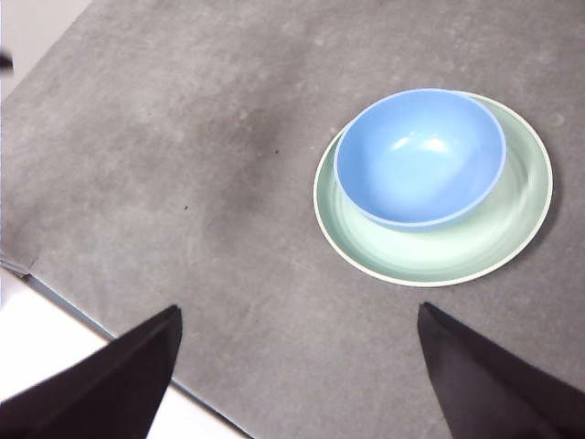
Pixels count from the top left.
1. Which half of a non-mirrored copy of this photo contains the part of the green plate at (512, 240), left or right?
[a] left [b] right
b
2. Would someone who claims the blue bowl at (420, 155) lies right of the image centre be mistaken?
[a] yes [b] no
b
3. Which side edge, left or right, would the blue bowl at (420, 155) leave the frame through if it took the shortest horizontal path out?
[a] right [b] left
a
